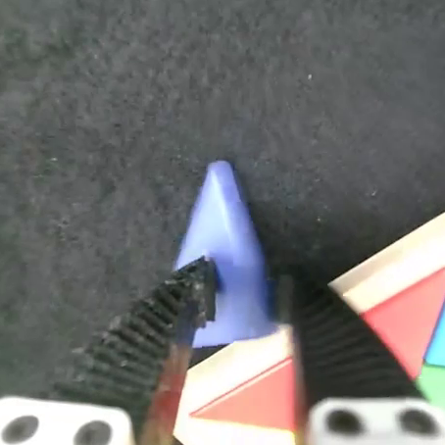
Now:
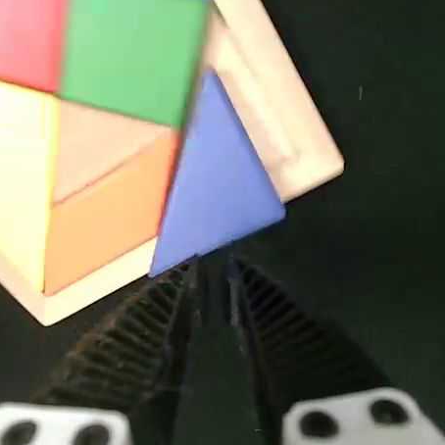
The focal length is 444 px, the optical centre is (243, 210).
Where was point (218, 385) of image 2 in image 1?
out of view
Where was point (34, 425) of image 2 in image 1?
on the gripper
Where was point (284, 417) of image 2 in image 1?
on the gripper
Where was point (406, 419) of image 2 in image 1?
on the gripper
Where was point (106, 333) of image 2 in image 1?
on the gripper
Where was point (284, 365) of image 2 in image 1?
on the gripper
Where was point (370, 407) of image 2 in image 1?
on the gripper
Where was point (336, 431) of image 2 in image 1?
on the gripper
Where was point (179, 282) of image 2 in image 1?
on the gripper
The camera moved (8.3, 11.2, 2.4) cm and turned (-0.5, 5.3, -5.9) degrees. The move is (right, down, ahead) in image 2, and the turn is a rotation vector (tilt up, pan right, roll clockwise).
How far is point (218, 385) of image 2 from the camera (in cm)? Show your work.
Match in image 1: out of view, so can't triangulate
Depth by eye ≈ 19.0 cm
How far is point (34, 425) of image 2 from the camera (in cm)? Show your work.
Match in image 1: it moves with the camera, so can't triangulate
Depth by eye ≈ 7.4 cm
